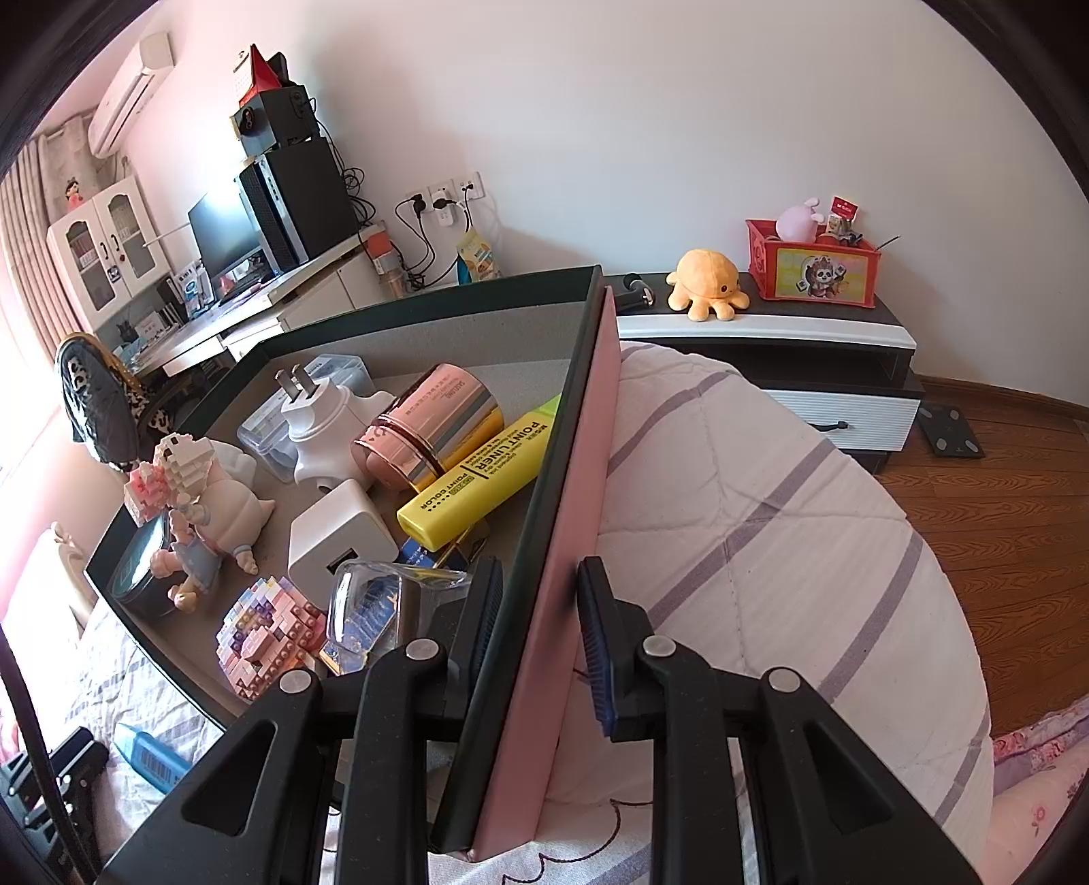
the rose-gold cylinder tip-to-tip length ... 2.3 inches
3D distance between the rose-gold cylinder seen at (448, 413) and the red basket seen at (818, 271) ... 40.2 inches
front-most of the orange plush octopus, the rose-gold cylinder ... the rose-gold cylinder
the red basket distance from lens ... 29.6 inches
